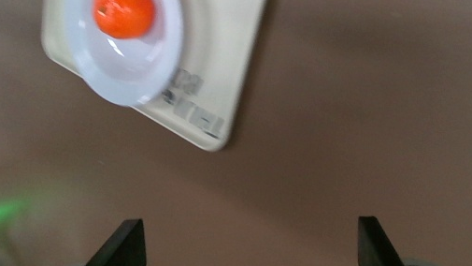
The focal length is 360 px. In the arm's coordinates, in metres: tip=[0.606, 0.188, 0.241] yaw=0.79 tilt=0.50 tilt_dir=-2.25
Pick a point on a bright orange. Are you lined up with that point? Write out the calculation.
Bright orange: at (122, 4)
Going straight down, the gripper lands at: (375, 113)
Gap right in the image ≈ -0.287 m
Gap up in the image ≈ 0.120 m
Image right, in the arm's axes = (cos(yaw), sin(yaw)) = (cos(0.79), sin(0.79)) = (0.704, 0.710)
Image up, in the arm's axes = (-sin(yaw), cos(yaw)) = (-0.710, 0.704)
Move = gap right × image right + gap up × image up = -0.287 × (0.704, 0.710) + 0.120 × (-0.710, 0.704) = (-0.287, -0.119) m
Target = tip + move = (0.606, 0.188) + (-0.287, -0.119) = (0.319, 0.069) m
Length of the move = √((-0.287)² + (-0.119)²) = 0.311 m
Lined up (within 0.02 m)? 0.311 ≥ 0.02, so no
